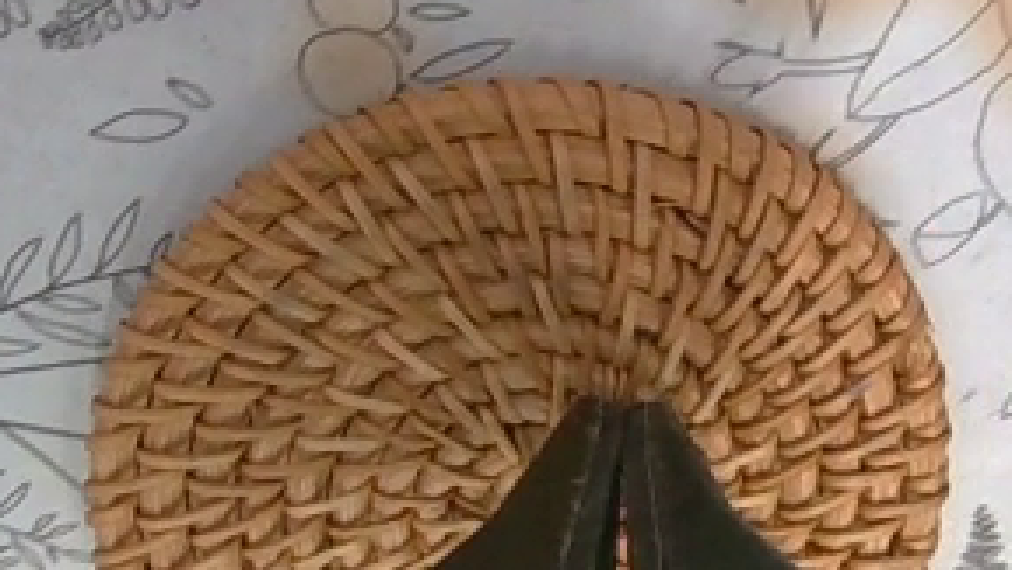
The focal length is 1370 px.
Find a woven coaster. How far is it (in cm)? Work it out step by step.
Pixel: (470, 281)
Edge pixels: (103, 389), (932, 348)
Apparent size = √((932 - 103)² + (389 - 348)²) = 830 px
Real size ≈ 9.0 cm
Distance from the camera = focal length × real size / apparent size = 1370 × 9.0 / 830 = 14.9 cm
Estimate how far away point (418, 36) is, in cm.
13.7
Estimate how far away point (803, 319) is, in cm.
14.9
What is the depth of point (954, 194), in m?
0.152
